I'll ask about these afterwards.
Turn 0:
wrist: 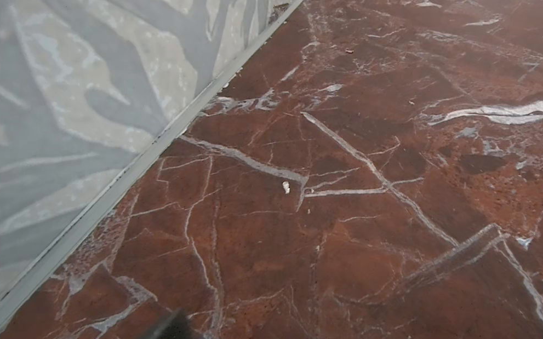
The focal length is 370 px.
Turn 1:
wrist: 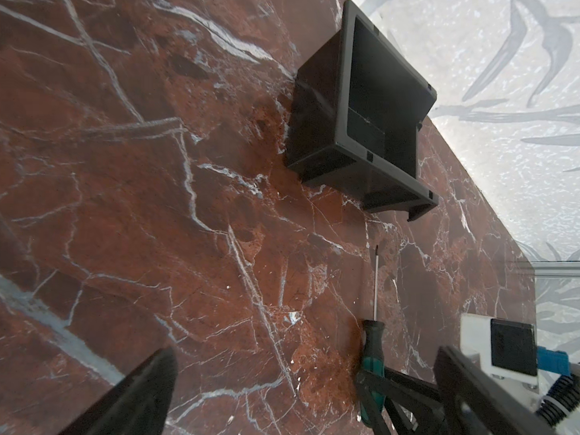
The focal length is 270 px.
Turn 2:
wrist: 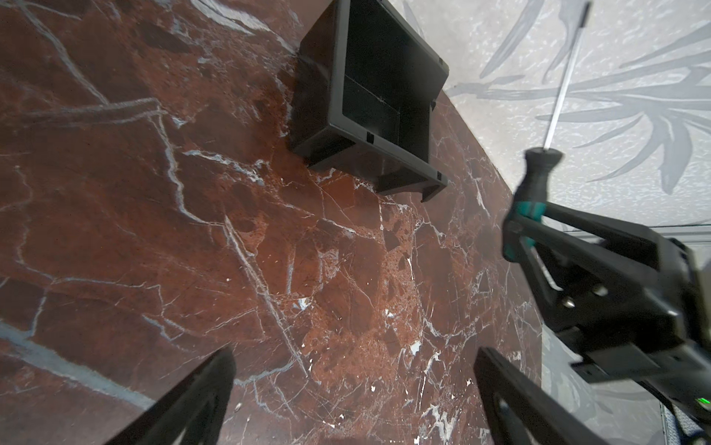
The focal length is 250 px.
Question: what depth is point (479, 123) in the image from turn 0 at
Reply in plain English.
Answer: Somewhere near 8.7 in.

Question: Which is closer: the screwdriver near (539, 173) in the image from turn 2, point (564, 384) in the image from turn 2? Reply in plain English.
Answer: It looks like the screwdriver near (539, 173) in the image from turn 2 is nearer.

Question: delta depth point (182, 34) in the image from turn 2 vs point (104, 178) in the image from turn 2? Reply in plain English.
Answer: Point (182, 34) in the image from turn 2 sits 1.2 in further back.

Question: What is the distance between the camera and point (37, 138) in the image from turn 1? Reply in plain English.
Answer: I'd estimate 6.0 in.

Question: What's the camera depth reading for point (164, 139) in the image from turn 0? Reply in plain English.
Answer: I'd say 14.6 in.

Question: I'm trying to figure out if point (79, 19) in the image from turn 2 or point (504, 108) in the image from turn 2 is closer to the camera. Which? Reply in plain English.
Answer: Should be point (79, 19) in the image from turn 2.

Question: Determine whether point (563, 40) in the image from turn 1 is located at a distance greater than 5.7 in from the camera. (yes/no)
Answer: yes

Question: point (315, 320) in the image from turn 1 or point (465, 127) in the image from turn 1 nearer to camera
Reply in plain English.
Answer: Point (315, 320) in the image from turn 1 is closer to the camera.

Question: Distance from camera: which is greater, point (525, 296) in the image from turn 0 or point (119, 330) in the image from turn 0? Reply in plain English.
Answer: It would be point (119, 330) in the image from turn 0.

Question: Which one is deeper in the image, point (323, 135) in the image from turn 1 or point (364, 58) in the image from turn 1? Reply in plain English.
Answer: Point (364, 58) in the image from turn 1 is further away.

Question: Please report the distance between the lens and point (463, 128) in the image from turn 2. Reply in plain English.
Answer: Roughly 17.6 in from the viewpoint.

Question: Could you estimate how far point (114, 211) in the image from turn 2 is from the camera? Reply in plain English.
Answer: Depth: 5.6 in.

